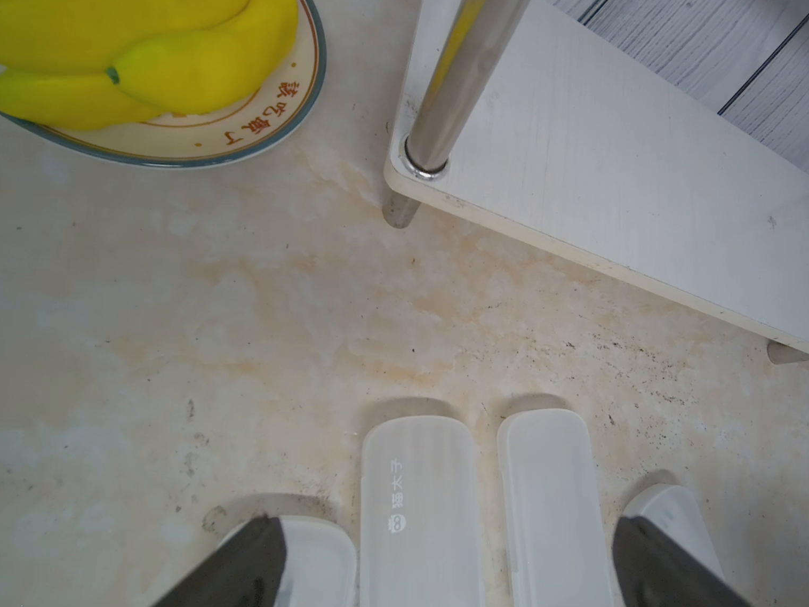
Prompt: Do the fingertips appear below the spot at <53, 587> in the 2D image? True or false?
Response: False

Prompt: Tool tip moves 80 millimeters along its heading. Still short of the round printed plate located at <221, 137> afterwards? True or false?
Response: True

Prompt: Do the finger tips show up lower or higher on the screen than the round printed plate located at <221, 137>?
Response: Lower

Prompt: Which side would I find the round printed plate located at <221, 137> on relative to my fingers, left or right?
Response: Left

